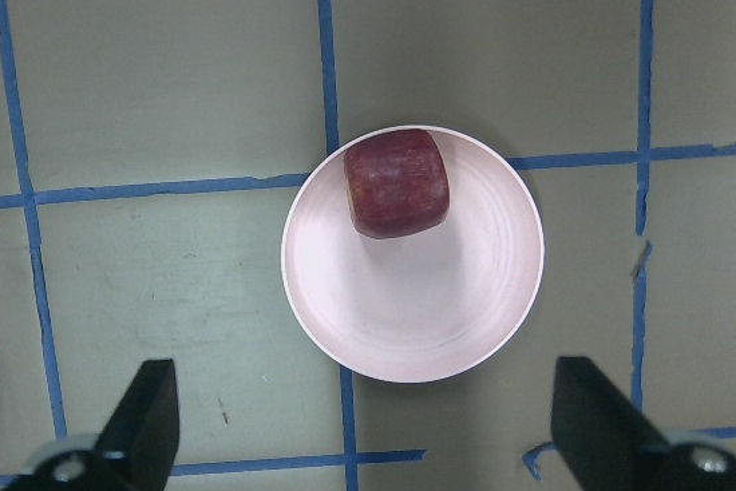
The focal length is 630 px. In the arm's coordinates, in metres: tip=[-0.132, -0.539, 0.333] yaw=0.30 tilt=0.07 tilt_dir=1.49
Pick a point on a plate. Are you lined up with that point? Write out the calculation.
Plate: at (416, 308)
Spot straight below the gripper: (332, 212)
Error right in the image ≈ 0.066 m
Error up in the image ≈ -0.079 m
Image right, in the arm's axes = (cos(yaw), sin(yaw)) = (cos(0.30), sin(0.30)) = (0.955, 0.296)
Image up, in the arm's axes = (-sin(yaw), cos(yaw)) = (-0.296, 0.955)
Move = error right · image right + error up · image up = 0.066 · (0.955, 0.296) + (-0.079) · (-0.296, 0.955) = (0.086, -0.056) m
Target = tip + move = (-0.132, -0.539) + (0.086, -0.056) = (-0.046, -0.595) m
Length of the move = √(0.086² + (-0.056)²) = 0.103 m
Lined up (within 0.02 m)? 0.103 ≥ 0.02, so no
